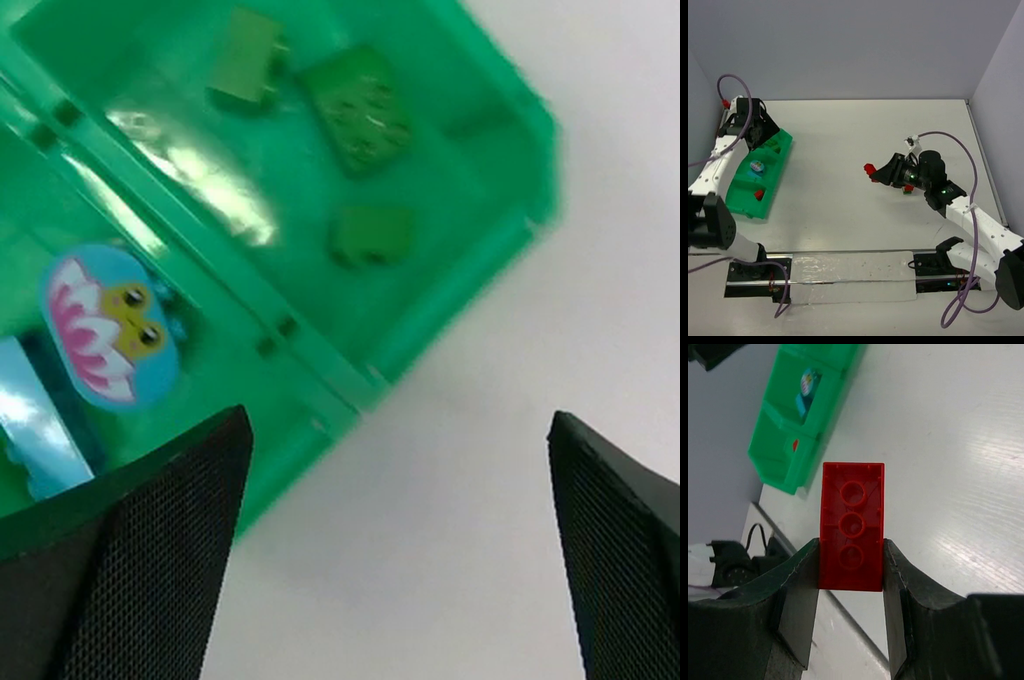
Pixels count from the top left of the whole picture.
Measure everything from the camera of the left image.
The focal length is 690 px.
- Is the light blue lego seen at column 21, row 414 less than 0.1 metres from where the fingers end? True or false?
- False.
